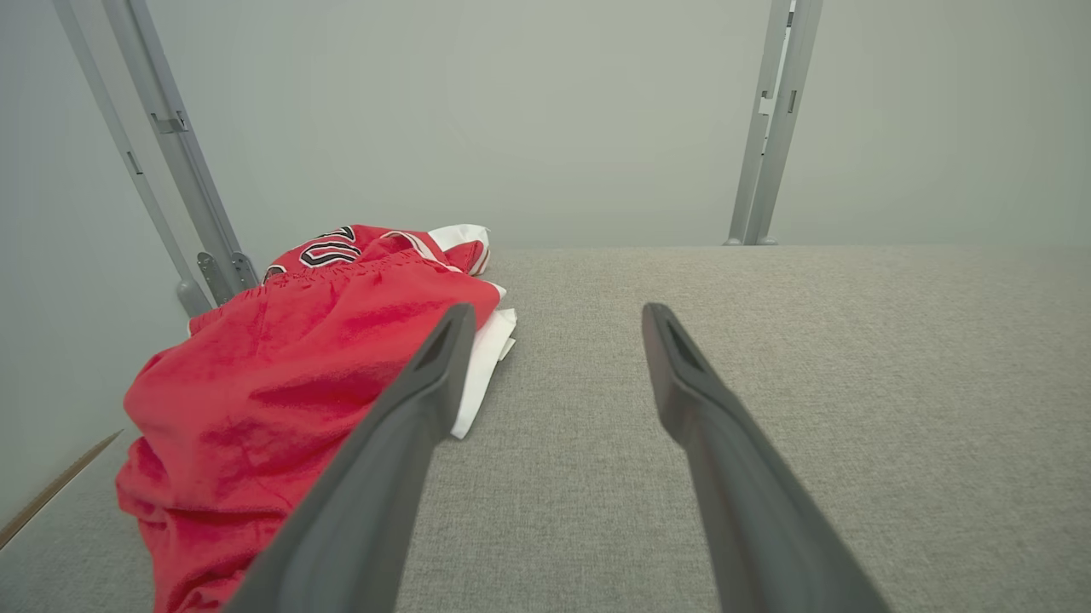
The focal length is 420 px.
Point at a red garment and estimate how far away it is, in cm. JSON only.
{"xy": [248, 401], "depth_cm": 17.2}
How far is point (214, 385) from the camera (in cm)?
18.1
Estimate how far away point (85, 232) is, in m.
0.53
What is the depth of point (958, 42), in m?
0.61
